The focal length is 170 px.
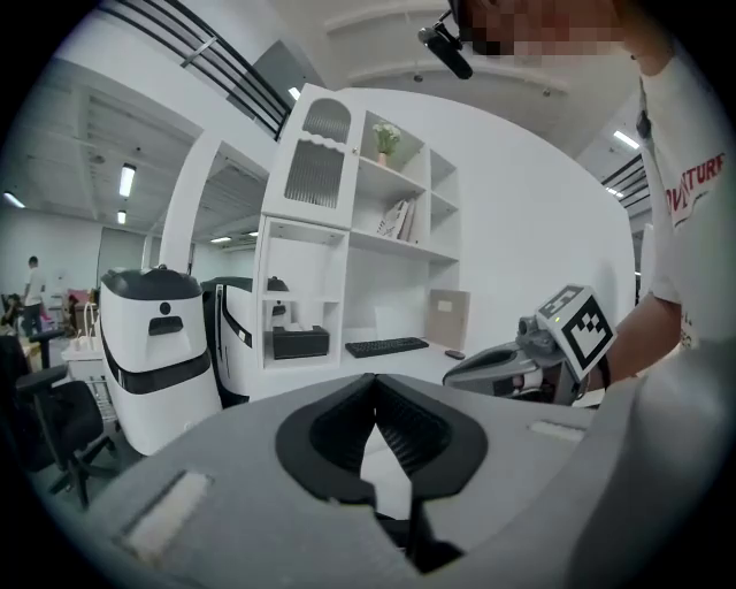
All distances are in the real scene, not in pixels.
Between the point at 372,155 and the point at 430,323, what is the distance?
102.6 centimetres

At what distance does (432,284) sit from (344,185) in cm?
80.8

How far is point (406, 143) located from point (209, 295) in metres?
1.64

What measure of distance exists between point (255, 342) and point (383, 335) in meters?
0.64

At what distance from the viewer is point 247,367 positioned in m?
0.98

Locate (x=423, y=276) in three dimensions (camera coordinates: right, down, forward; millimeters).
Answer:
(357, -98, 1133)

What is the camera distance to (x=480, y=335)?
854 millimetres

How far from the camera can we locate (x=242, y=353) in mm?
980

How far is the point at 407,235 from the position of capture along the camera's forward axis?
2.781 feet

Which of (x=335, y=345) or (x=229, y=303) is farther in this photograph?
(x=229, y=303)

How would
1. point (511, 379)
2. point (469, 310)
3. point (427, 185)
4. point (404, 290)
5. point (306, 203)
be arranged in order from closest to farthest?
point (511, 379), point (306, 203), point (427, 185), point (469, 310), point (404, 290)

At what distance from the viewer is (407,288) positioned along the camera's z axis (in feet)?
3.56

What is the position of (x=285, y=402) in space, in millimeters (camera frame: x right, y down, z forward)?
(-38, 50, 65)

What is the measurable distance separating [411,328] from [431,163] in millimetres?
1056

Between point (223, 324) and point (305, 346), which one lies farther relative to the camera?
point (223, 324)

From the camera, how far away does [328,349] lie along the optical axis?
26.00 inches

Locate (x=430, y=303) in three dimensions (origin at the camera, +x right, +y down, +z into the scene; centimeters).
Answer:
(36.7, 7.3, 102.7)

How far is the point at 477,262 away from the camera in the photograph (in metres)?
0.89

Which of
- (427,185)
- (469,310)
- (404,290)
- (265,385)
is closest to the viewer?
(265,385)

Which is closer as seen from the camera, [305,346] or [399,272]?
[305,346]

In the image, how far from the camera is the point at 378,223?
94.9 centimetres

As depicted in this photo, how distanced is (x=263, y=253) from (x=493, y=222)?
110.3 cm

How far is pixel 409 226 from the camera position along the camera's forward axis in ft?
2.78
